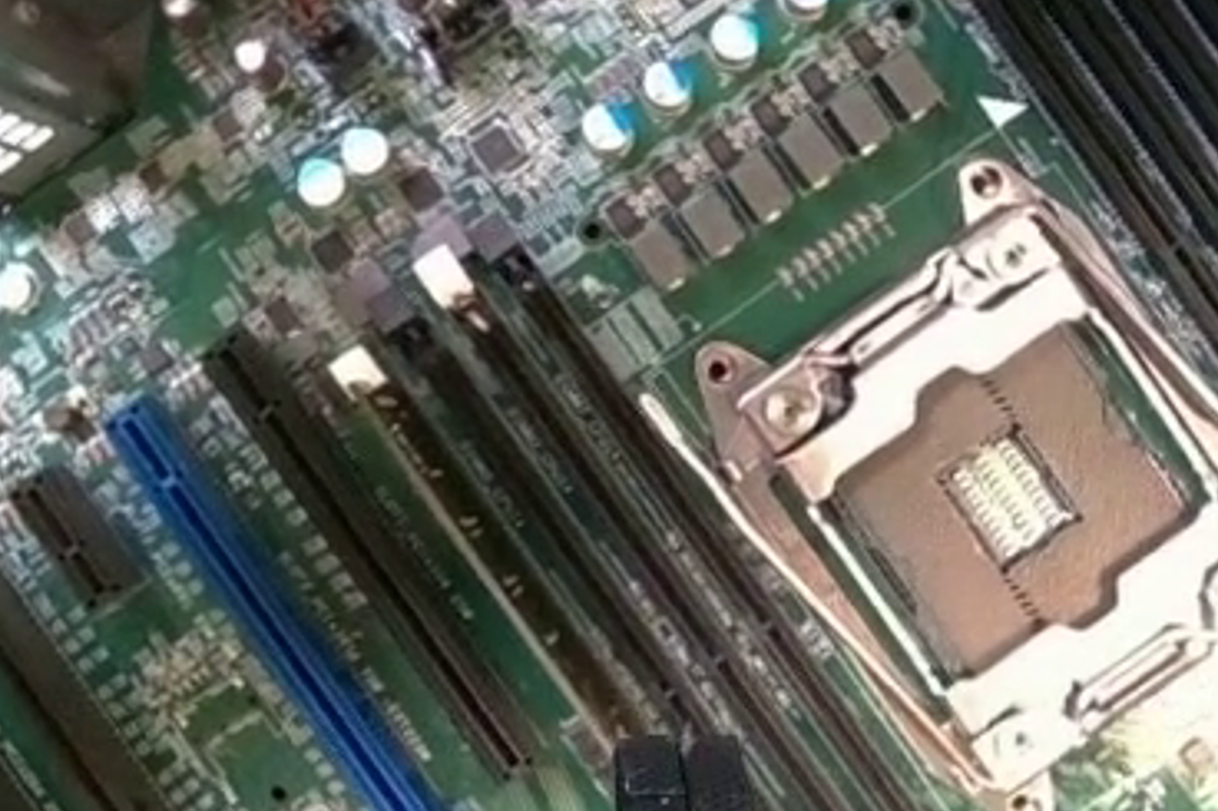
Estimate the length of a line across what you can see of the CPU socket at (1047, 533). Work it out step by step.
Physical size ≈ 8.3 cm
Opposite edges: (856, 309), (1170, 676)
Size in pixels = √((1170 − 856)² + (676 − 309)²) = 483 px
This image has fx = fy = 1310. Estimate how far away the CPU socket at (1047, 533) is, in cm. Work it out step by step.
Depth = focal length × physical size / size in pixels = 1310 × 8.3 / 483 = 22.5 cm
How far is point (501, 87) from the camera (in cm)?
22.7
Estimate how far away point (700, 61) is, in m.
0.23
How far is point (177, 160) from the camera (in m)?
0.23
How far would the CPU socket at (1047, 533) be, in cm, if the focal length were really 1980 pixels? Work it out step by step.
Depth = focal length × physical size / size in pixels = 1980 × 8.3 / 483 = 34.0 cm
